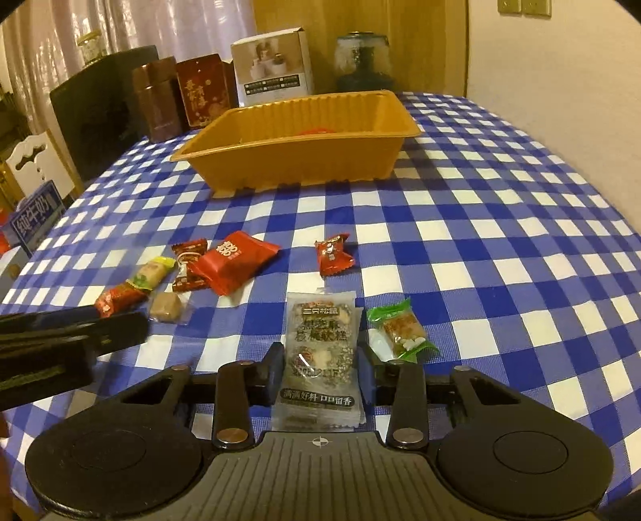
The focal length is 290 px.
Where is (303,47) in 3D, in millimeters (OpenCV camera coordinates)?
(-31, -442, 451)

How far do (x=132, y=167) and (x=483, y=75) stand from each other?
79.0cm

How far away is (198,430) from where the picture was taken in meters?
0.138

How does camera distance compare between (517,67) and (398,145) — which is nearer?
(398,145)

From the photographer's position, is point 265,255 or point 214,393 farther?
point 265,255

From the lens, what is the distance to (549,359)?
0.146m

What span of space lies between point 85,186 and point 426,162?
3.548 ft

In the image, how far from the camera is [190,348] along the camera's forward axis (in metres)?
0.188

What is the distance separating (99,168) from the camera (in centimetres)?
76.0

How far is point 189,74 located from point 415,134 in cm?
51.7

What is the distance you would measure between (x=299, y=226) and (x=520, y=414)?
0.238 meters

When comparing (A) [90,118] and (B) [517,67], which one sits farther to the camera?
(A) [90,118]

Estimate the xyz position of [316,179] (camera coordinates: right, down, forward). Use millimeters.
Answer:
(-4, -110, 323)

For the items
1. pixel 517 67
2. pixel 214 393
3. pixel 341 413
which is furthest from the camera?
pixel 517 67

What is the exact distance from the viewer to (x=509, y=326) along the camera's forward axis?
0.555ft

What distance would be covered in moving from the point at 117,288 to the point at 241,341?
12.7 centimetres

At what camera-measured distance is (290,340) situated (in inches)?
5.58

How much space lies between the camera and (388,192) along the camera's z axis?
295 mm

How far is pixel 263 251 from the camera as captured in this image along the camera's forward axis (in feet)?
0.760

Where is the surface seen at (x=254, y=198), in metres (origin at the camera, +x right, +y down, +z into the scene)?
(-0.073, -0.088, 0.320)

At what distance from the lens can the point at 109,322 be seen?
0.408 feet

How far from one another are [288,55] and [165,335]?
515mm

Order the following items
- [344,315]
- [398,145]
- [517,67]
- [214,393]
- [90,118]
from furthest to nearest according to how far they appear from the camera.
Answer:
[90,118], [517,67], [398,145], [344,315], [214,393]
